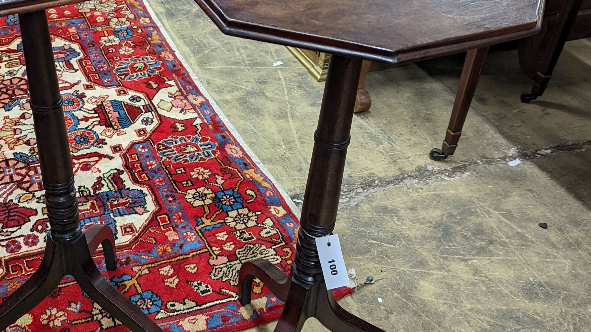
- the auction tag at column 332, row 262 how wide
- 0.1 feet
